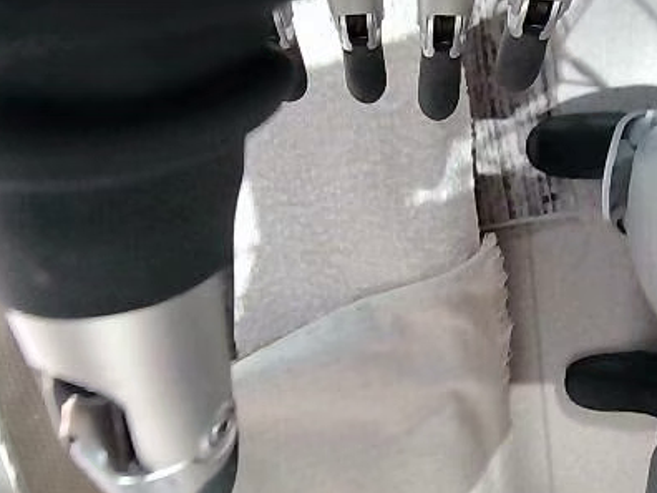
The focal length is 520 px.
The spot at pixel (530, 278) is how far from the camera? Report lengths in cm. Answer: 66.0
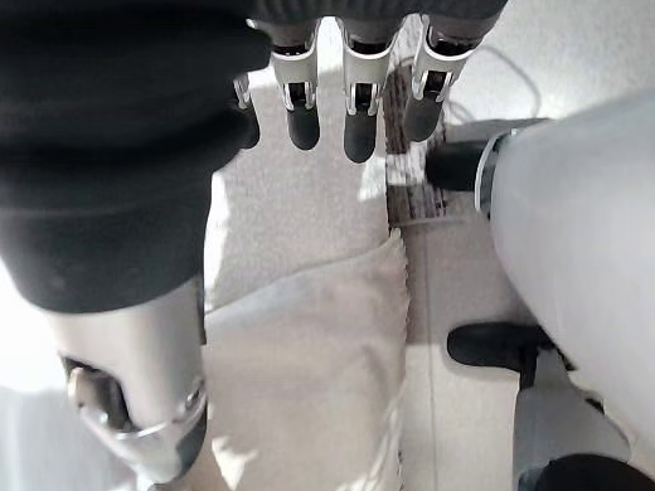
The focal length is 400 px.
The spot at pixel (367, 8) is how far from the camera? Report lengths in cm. Answer: 11.3
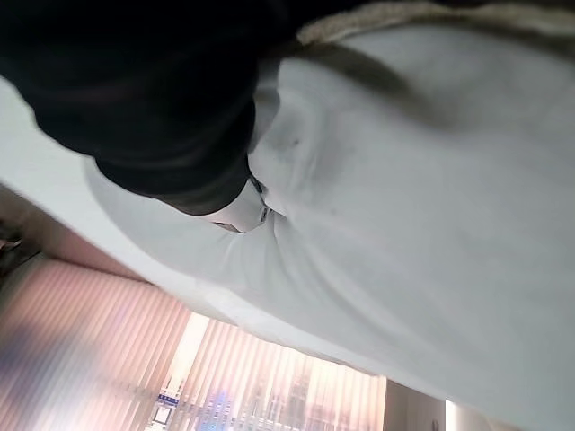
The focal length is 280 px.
The spot at pixel (234, 373) is how far from the camera? Report lengths in cm. Answer: 161.8
